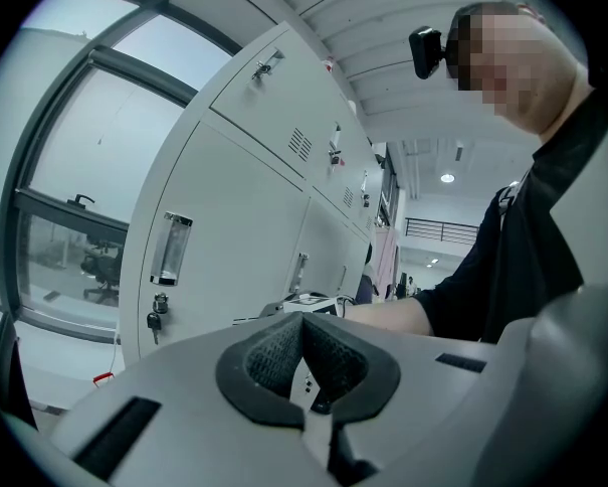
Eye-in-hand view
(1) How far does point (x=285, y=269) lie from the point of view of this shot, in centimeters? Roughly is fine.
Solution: 36 centimeters
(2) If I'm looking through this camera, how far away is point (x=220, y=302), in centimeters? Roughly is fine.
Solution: 25 centimeters
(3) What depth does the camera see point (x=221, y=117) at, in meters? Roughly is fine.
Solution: 0.19 meters
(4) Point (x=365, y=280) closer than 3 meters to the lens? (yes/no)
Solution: yes
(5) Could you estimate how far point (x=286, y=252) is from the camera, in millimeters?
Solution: 356 millimeters
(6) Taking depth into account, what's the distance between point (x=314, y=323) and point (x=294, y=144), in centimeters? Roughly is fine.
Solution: 37 centimeters
